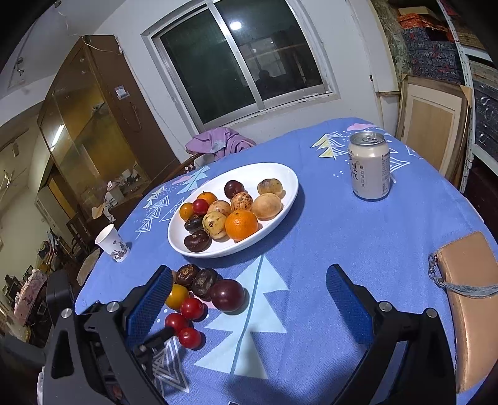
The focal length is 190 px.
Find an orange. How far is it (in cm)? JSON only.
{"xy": [241, 224], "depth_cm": 26.1}
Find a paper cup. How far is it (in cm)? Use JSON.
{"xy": [112, 243], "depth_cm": 38.0}
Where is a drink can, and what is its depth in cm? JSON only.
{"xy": [369, 165], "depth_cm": 21.4}
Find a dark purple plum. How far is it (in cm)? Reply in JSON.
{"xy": [227, 295], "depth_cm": 19.5}
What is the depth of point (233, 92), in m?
1.281
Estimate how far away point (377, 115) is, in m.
1.070
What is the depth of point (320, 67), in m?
1.023
